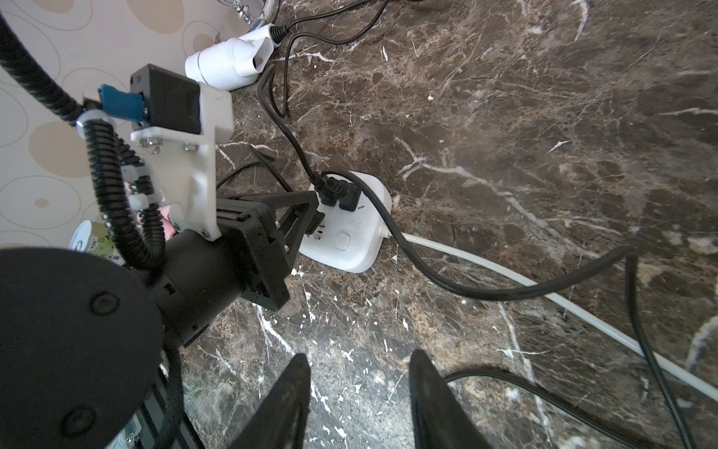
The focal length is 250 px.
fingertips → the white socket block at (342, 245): 0.161 m.
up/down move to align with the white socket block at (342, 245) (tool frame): 0.044 m down.
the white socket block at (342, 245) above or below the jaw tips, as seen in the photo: Above.
